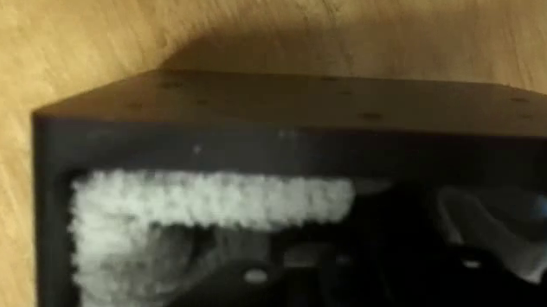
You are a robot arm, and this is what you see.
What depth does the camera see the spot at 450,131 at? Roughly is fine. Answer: 12 centimeters
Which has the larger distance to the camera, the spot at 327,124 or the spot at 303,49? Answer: the spot at 303,49
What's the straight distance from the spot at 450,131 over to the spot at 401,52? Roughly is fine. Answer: 13 centimeters
